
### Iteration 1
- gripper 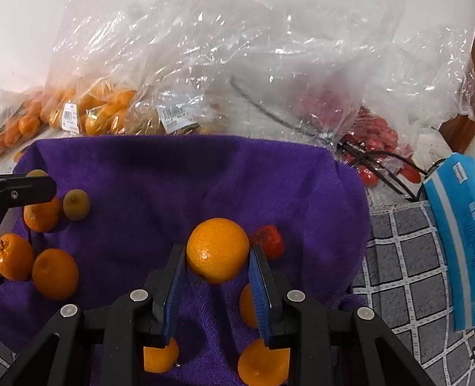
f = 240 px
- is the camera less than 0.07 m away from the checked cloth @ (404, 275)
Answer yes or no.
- No.
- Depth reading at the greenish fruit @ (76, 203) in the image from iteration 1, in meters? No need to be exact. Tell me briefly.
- Close to 0.16 m.
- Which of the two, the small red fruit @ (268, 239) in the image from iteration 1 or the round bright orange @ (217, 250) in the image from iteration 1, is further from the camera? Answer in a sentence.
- I'd go with the small red fruit.

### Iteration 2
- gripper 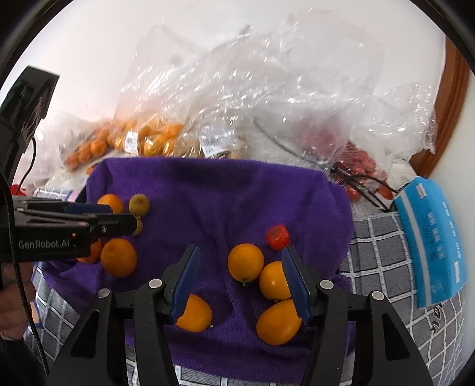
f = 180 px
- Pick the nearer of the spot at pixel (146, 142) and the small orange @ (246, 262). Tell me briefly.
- The small orange @ (246, 262).
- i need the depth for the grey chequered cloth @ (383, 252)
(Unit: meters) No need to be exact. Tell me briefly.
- About 0.16 m.
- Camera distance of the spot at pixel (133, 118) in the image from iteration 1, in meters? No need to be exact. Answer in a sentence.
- The depth is 0.21 m.
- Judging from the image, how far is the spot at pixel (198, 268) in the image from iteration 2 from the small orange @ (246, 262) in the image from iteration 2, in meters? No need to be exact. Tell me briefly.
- 0.05 m or so.
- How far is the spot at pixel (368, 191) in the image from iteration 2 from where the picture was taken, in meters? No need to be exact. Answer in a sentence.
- The depth is 0.20 m.
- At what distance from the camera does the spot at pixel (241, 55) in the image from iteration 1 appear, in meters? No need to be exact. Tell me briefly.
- 0.16 m, roughly.
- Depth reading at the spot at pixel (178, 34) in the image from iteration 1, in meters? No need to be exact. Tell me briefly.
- 0.19 m.
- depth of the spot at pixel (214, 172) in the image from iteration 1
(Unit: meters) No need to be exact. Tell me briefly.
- About 0.19 m from the camera.
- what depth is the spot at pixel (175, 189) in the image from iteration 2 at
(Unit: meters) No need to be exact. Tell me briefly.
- Depth: 0.22 m.
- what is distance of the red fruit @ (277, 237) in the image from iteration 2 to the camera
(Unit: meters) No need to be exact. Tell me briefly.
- Close to 0.16 m.
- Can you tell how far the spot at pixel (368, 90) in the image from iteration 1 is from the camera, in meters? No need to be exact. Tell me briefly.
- Around 0.23 m.
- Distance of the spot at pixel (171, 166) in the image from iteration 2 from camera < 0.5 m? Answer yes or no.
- Yes.
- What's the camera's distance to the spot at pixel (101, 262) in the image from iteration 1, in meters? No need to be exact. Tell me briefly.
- Around 0.16 m.
